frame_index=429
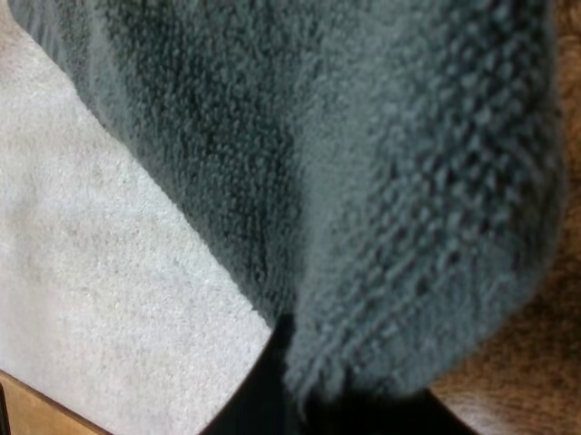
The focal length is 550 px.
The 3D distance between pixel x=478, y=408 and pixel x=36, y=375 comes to 28.0 cm.
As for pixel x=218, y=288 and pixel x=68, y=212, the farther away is pixel x=68, y=212.
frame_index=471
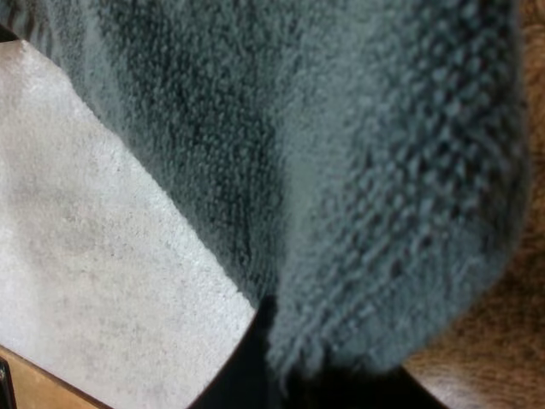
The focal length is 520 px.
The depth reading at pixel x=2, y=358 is 37.0 cm.
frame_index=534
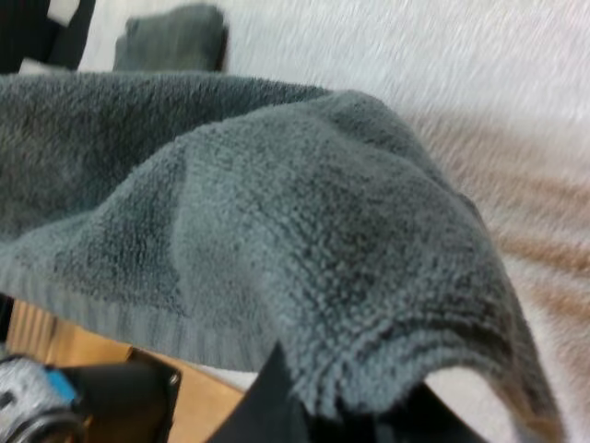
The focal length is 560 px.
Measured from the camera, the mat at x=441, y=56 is 40.6 cm away.
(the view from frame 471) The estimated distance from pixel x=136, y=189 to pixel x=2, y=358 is 22.6 cm.
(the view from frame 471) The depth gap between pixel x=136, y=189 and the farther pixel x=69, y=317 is 6.7 cm.
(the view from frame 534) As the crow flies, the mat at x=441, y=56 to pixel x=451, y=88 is 2.7 cm.
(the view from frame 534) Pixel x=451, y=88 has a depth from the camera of 39.9 cm.
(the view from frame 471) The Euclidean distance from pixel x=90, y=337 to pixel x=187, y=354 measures 8.7 cm.
